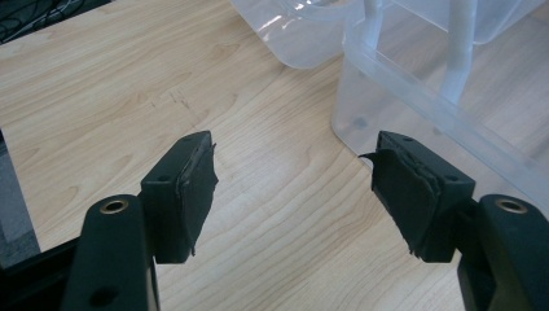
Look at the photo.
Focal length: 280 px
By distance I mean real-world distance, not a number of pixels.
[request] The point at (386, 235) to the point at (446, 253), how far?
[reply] 15 cm
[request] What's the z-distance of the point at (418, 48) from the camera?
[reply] 32 cm
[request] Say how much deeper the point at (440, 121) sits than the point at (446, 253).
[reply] 7 cm
